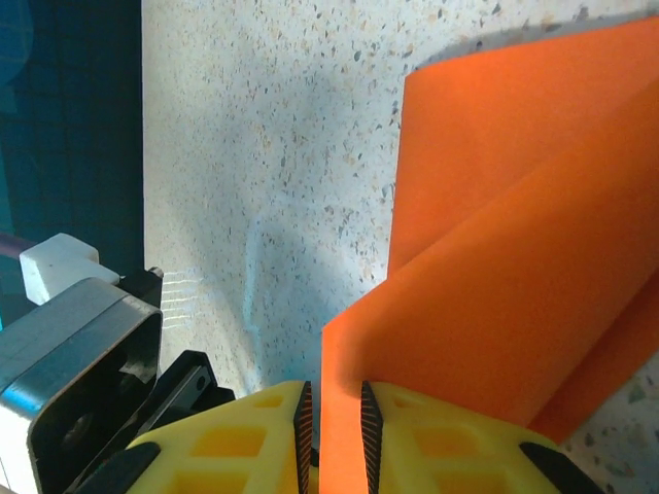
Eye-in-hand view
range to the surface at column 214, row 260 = 28.4cm
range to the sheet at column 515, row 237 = 6.8cm
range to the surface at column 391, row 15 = 11.3cm
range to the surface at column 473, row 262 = 7.3cm
